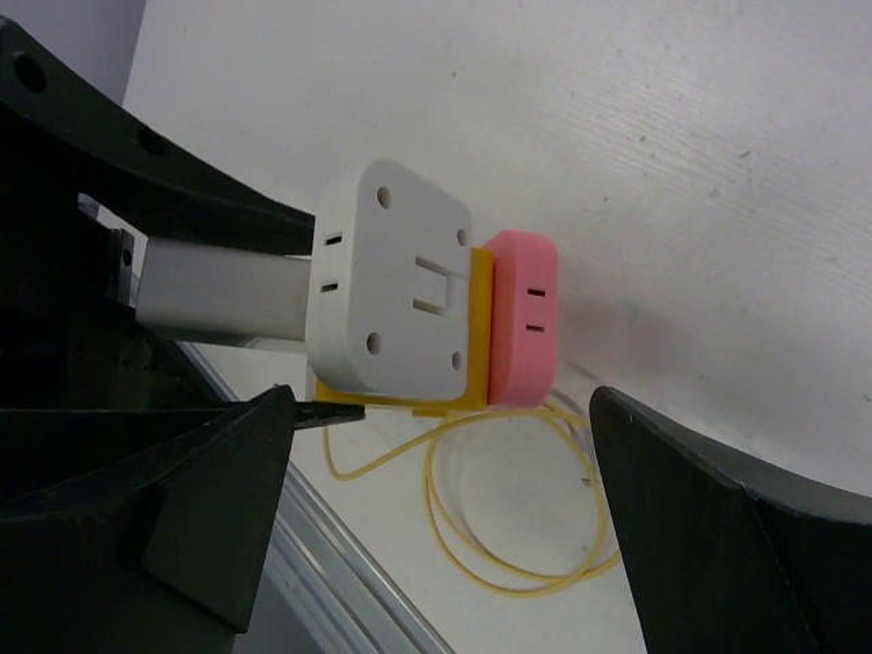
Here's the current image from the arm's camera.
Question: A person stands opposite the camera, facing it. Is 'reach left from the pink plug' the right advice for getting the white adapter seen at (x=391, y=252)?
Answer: no

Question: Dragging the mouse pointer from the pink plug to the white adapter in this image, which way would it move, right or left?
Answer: left

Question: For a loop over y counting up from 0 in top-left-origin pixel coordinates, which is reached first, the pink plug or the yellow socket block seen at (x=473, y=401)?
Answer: the pink plug

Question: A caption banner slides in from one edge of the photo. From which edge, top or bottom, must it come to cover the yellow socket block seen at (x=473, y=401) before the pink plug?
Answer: bottom

